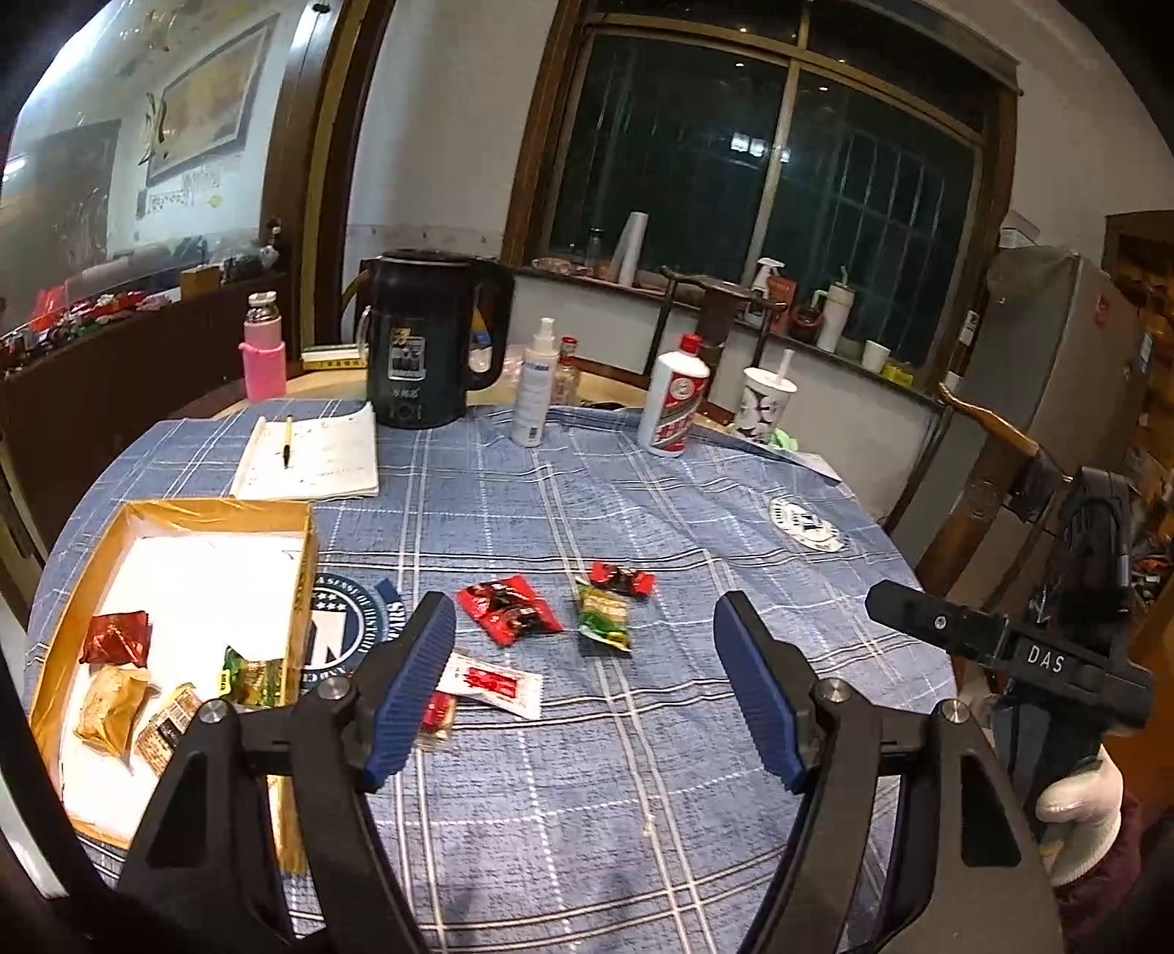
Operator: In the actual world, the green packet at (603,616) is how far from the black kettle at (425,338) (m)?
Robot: 0.406 m
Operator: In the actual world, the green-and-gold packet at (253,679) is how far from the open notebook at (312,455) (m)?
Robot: 0.325 m
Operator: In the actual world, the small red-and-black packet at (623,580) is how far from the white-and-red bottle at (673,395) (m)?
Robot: 0.314 m
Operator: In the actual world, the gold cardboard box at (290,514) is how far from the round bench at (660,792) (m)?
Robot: 0.377 m
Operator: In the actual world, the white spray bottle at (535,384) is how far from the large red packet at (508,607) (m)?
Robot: 0.309 m
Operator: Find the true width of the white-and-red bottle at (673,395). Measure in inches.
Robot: 3.0 in
